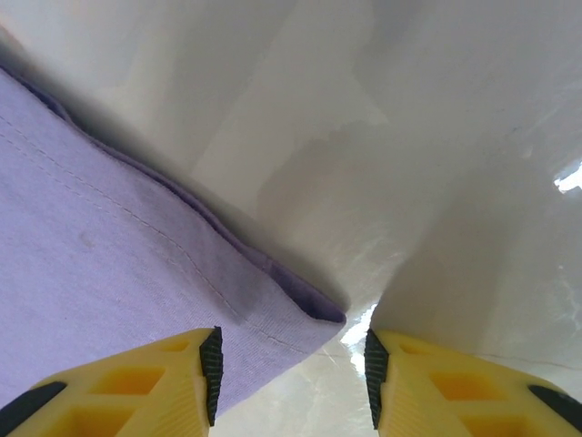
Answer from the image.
Input: In this photo, does the surface at x=332, y=22 lie less than 10 cm from the point the shot was taken from?
Output: Yes.
Input: Is the surface at x=292, y=205 less than 4 cm out from the lens?
Output: No.
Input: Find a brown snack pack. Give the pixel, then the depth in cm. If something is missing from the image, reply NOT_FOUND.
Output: NOT_FOUND
Input: Please report the distance between the lens and the shirt at pixel x=91, y=291. I need it in cm. Round it. Tell me briefly. If something is missing from the image, reply NOT_FOUND.
Output: Depth: 12 cm.
